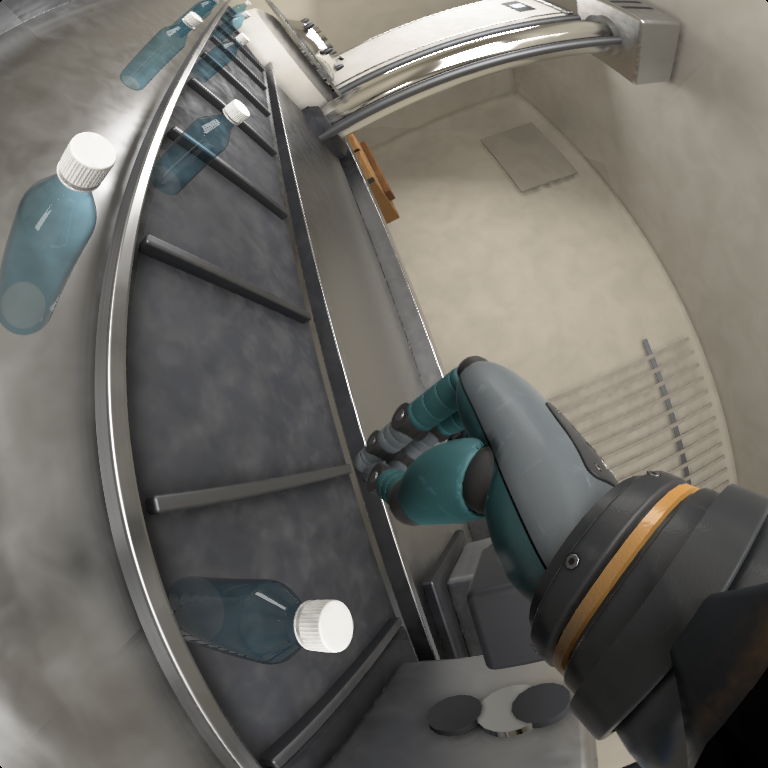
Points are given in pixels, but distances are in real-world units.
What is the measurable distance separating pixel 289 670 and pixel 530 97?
5112mm

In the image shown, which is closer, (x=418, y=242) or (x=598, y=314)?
(x=598, y=314)

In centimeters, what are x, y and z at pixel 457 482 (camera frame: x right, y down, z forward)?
(2.2, 3.0, 9.5)

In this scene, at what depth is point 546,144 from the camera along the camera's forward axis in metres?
2.735

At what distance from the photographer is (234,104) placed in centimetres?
25.1

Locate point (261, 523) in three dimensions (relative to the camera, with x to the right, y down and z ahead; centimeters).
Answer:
(-12.8, 14.6, 30.4)

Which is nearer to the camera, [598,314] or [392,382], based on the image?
[392,382]

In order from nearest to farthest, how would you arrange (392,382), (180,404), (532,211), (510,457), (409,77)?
1. (510,457)
2. (180,404)
3. (392,382)
4. (409,77)
5. (532,211)

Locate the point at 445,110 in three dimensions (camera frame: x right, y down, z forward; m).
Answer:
(0.824, -3.667, 3.247)

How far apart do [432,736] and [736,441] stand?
11.520ft

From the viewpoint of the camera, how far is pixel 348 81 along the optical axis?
141.6 cm

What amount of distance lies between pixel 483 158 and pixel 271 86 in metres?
3.141

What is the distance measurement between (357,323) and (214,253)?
48.7cm

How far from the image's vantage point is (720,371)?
1799 mm

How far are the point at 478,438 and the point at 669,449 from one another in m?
3.252

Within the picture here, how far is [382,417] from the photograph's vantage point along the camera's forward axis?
0.756 meters

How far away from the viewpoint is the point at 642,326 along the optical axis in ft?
7.555

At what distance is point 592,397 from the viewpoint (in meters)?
2.401

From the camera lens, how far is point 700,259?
161.2 cm

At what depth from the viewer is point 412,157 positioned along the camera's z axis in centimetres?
344.2

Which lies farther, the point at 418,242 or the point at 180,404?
the point at 418,242

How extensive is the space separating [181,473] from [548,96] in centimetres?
452.7

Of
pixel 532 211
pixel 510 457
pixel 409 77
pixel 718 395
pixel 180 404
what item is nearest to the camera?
pixel 510 457
